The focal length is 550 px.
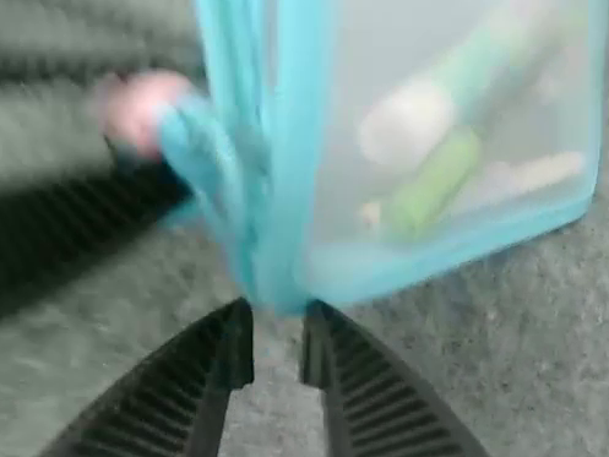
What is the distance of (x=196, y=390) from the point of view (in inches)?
3.94

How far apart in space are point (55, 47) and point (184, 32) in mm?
50

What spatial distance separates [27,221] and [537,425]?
219mm

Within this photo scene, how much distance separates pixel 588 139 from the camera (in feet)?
0.825

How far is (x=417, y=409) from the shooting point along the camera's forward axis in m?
0.094

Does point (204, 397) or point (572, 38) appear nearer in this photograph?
point (204, 397)

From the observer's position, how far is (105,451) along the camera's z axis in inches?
3.24

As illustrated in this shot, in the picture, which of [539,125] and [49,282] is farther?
[539,125]

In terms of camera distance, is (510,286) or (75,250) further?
(510,286)

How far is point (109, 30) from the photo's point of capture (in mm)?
221

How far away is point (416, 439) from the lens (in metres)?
0.087

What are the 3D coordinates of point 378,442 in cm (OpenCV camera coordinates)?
(1.1, 3.3, 8.7)

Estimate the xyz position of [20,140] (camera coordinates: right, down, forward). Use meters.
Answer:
(-0.110, -0.034, 0.214)

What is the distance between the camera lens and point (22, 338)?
210 millimetres

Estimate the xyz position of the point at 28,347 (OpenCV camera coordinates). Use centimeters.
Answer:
(-10.4, 4.5, 21.0)

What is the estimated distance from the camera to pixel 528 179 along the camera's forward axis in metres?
0.242

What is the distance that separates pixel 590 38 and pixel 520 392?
0.163 meters

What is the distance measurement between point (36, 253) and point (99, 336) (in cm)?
12.2

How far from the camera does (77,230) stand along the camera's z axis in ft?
0.356

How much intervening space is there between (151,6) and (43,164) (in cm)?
7.7

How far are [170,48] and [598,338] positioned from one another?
22.1 centimetres
